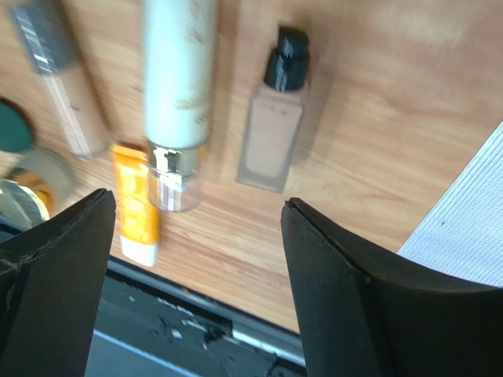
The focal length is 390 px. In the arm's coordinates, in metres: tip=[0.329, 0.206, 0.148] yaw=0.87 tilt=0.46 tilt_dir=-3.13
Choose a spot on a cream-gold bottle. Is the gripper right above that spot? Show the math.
Cream-gold bottle: at (178, 58)
Spot straight below the gripper: (247, 106)
Gap right in the picture ~ -0.037 m
Gap up in the picture ~ 0.028 m
Picture right, in the arm's axes = (cos(yaw), sin(yaw)) = (cos(0.87), sin(0.87)) = (0.645, 0.764)
Picture up, in the arm's axes = (-sin(yaw), cos(yaw)) = (-0.764, 0.645)
Move = gap right * picture right + gap up * picture up = -0.037 * (0.645, 0.764) + 0.028 * (-0.764, 0.645) = (-0.045, -0.010) m
Goal = tip + move = (0.329, 0.206) + (-0.045, -0.010) = (0.284, 0.196) m
Distance to move = sqrt((-0.045)**2 + (-0.010)**2) = 0.046 m
Lined up (within 0.02 m)? 0.046 >= 0.02, so no
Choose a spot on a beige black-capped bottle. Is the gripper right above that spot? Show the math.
Beige black-capped bottle: at (270, 130)
Spot straight below the gripper: (247, 106)
Gap right in the picture ~ 0.014 m
Gap up in the picture ~ -0.014 m
Picture right, in the arm's axes = (cos(yaw), sin(yaw)) = (cos(0.87), sin(0.87)) = (0.645, 0.764)
Picture up, in the arm's axes = (-sin(yaw), cos(yaw)) = (-0.764, 0.645)
Move = gap right * picture right + gap up * picture up = 0.014 * (0.645, 0.764) + (-0.014) * (-0.764, 0.645) = (0.020, 0.002) m
Goal = tip + move = (0.329, 0.206) + (0.020, 0.002) = (0.349, 0.208) m
Distance to move = sqrt(0.020**2 + 0.002**2) = 0.02010 m
Lined up (within 0.02 m)? 0.02010 >= 0.02, so no
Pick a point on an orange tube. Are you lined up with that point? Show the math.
Orange tube: at (134, 204)
Spot straight below the gripper: (247, 106)
Gap right in the picture ~ -0.093 m
Gap up in the picture ~ -0.109 m
Picture right, in the arm's axes = (cos(yaw), sin(yaw)) = (cos(0.87), sin(0.87)) = (0.645, 0.764)
Picture up, in the arm's axes = (-sin(yaw), cos(yaw)) = (-0.764, 0.645)
Move = gap right * picture right + gap up * picture up = -0.093 * (0.645, 0.764) + (-0.109) * (-0.764, 0.645) = (0.023, -0.141) m
Goal = tip + move = (0.329, 0.206) + (0.023, -0.141) = (0.352, 0.065) m
Distance to move = sqrt(0.023**2 + (-0.141)**2) = 0.143 m
Lined up (within 0.02 m)? 0.143 >= 0.02, so no
